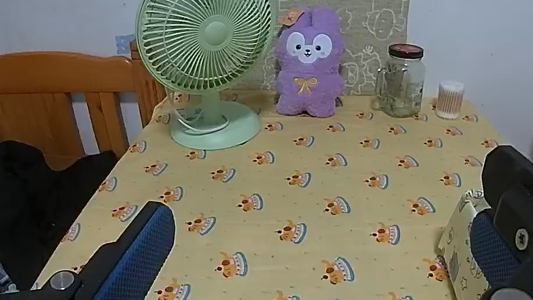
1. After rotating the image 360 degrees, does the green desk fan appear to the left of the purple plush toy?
yes
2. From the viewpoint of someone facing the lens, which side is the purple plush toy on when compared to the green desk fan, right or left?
left
